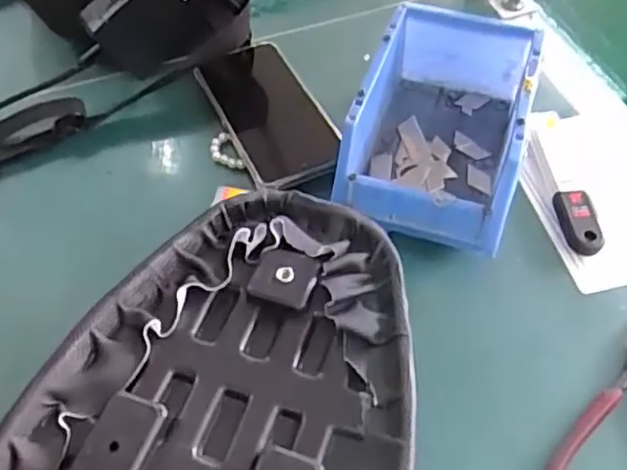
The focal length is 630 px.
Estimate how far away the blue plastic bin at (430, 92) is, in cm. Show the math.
Endpoints: (462, 13), (411, 237)
Actual span ≈ 17.3 cm
Span in the image = √((462 - 411)² + (237 - 13)²) = 230 px
Distance from the camera = focal length · actual span / span in the image = 630 · 17.3 / 230 = 47.4 cm
